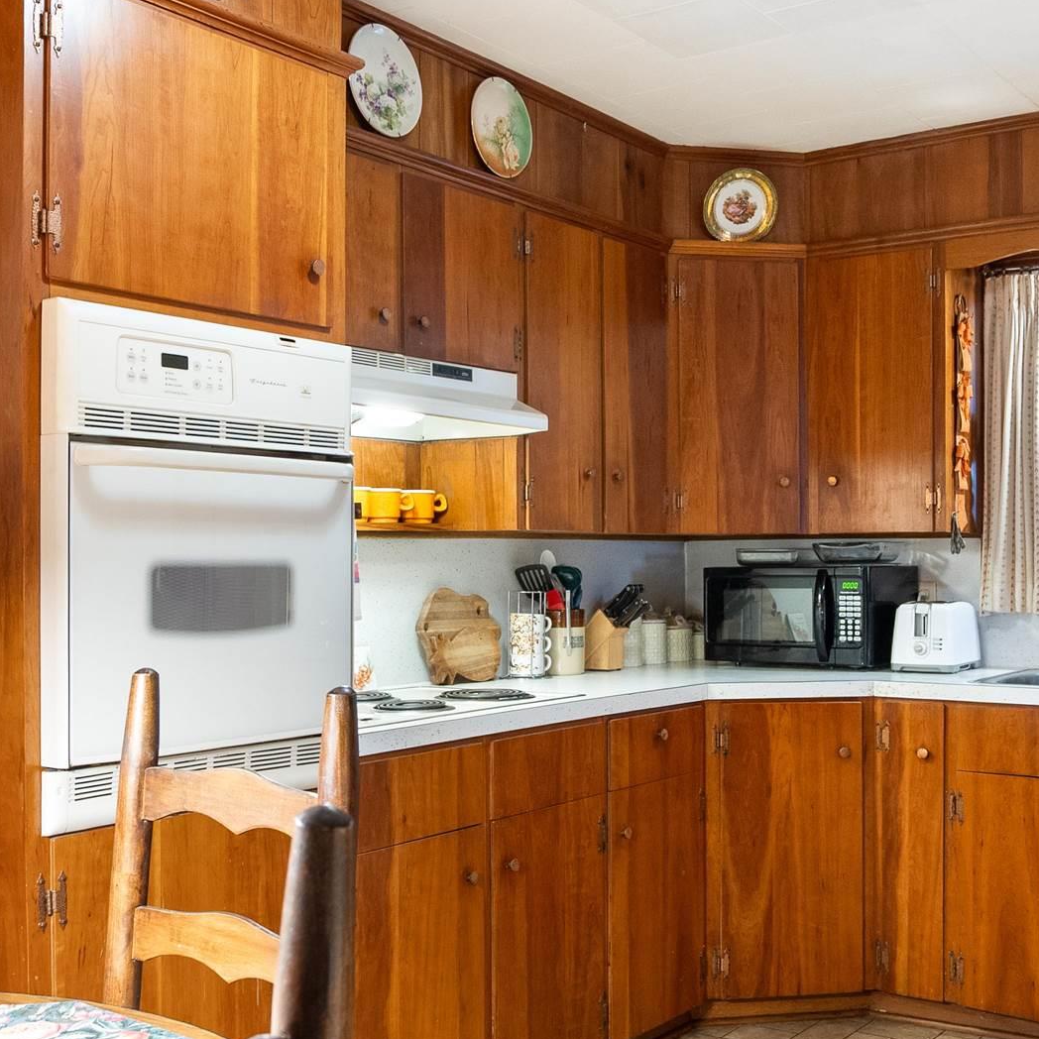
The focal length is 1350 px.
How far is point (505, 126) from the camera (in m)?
3.296
